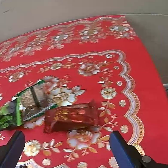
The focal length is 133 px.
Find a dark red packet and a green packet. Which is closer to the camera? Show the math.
Dark red packet: pixel (71, 118), depth: about 18.2 cm
Green packet: pixel (7, 116), depth: about 21.4 cm
Compare the depths: 18.2 < 21.4
Closer: dark red packet
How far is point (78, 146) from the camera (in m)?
0.175
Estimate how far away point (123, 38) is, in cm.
31.9
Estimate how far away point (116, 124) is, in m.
0.178
